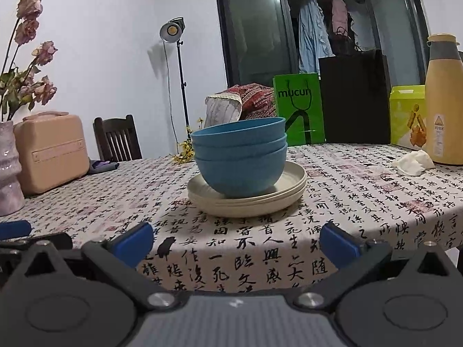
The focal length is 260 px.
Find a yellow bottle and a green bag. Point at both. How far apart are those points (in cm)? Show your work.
Yellow bottle: at (449, 91), depth: about 41.9 cm
Green bag: at (298, 102), depth: about 92.6 cm
Gap in the image plane: about 26.7 cm
Depth gap = 92.6 - 41.9 = 50.7 cm
Distance = sqrt(gap in the image plane^2 + depth gap^2) = sqrt(26.7^2 + 50.7^2) = 57.3 cm
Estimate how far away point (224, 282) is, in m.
0.295
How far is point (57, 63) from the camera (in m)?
0.897
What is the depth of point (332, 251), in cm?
11.1
